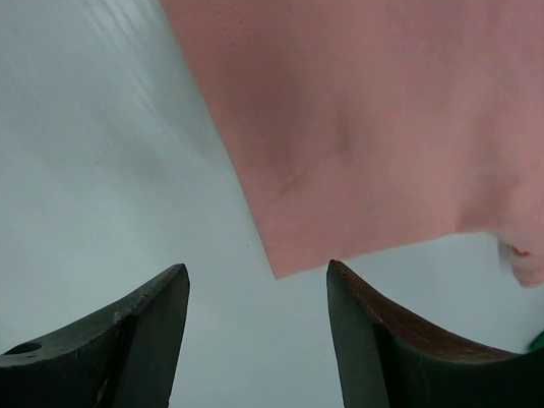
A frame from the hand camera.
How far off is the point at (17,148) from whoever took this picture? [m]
0.171 m
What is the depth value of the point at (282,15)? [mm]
145 mm
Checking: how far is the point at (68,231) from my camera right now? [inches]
8.0 in
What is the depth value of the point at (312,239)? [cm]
22.0 cm
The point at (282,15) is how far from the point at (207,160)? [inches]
2.7 in
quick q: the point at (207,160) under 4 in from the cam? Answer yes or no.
no
